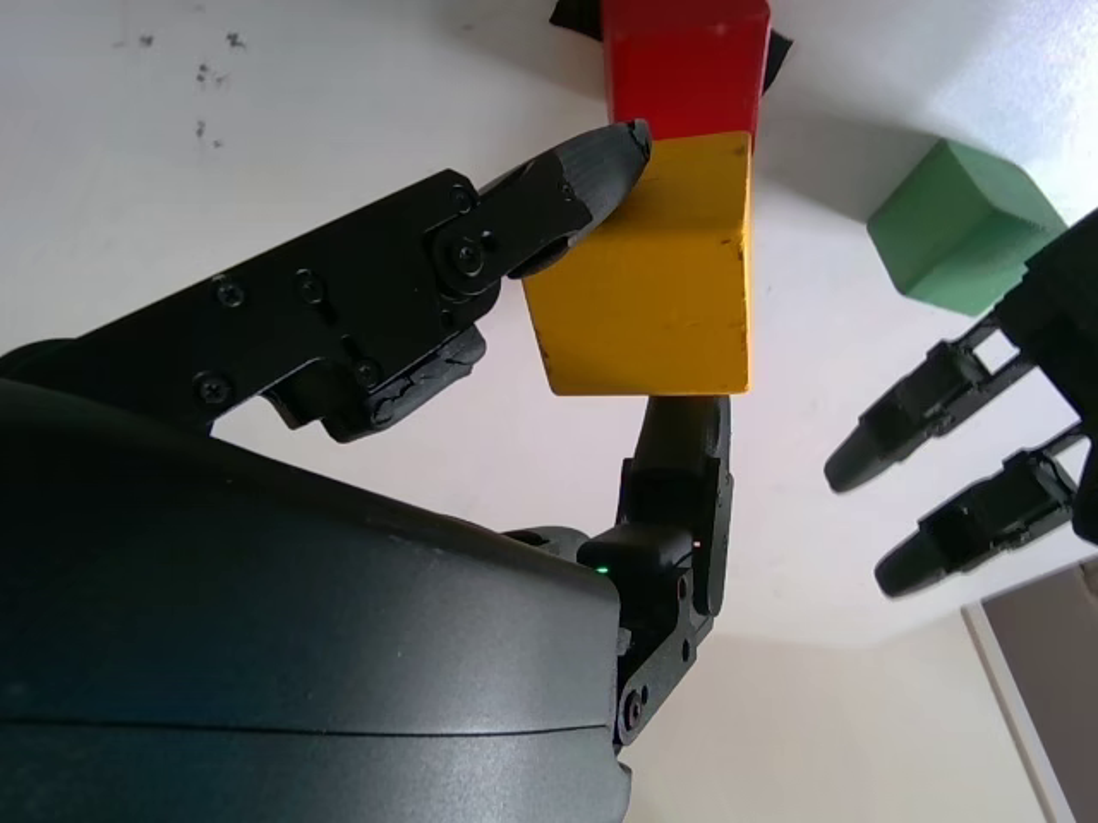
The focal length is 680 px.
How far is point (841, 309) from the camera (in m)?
0.347
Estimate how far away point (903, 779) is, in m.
0.826
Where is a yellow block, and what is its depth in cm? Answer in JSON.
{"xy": [627, 282], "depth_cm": 12.9}
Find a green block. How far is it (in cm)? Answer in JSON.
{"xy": [963, 223], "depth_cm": 25.6}
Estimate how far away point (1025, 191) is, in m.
0.269
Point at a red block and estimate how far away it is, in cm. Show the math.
Pixel: (683, 59)
Endpoints: (606, 69), (764, 69)
Apparent size = 764 − 606 = 158 px
Actual size ≈ 4.7 cm
Depth = focal length × actual size ÷ apparent size = 680 × 4.7 ÷ 158 = 20.2 cm
